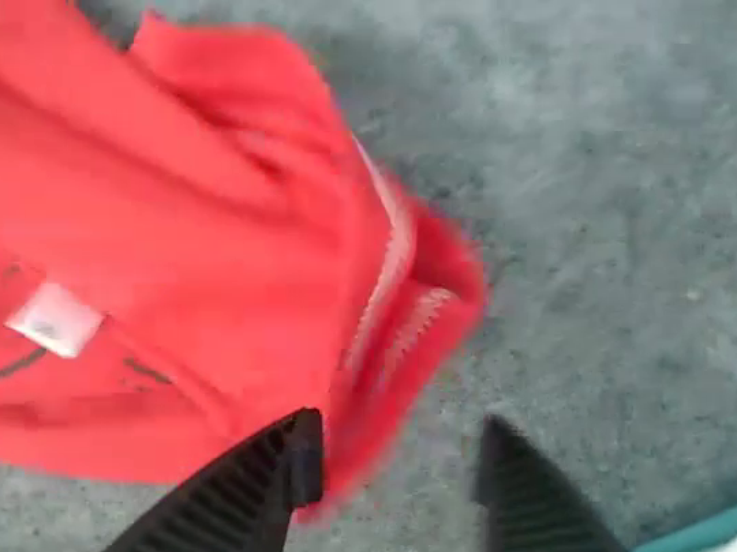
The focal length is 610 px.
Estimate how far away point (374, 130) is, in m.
0.187
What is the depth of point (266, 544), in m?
0.099
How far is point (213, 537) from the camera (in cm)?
9.3
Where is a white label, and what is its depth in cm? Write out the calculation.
Location: (56, 320)
Endpoints: (39, 344), (72, 296)
Span in pixels = sqrt((72 - 39)**2 + (344 - 296)**2) = 58 px
Real span ~ 1.7 cm
Distance from the camera = focal length * real span / span in pixels = 610 * 1.7 / 58 = 17.9 cm
